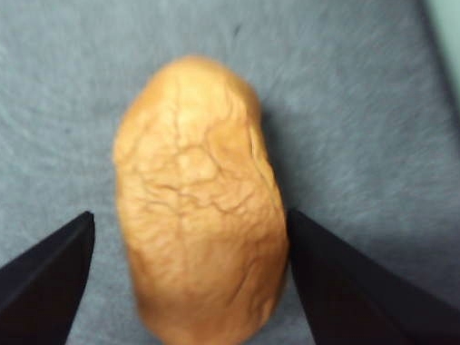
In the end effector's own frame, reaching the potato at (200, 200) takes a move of 0.2 cm right, 1.5 cm up and 1.0 cm back.
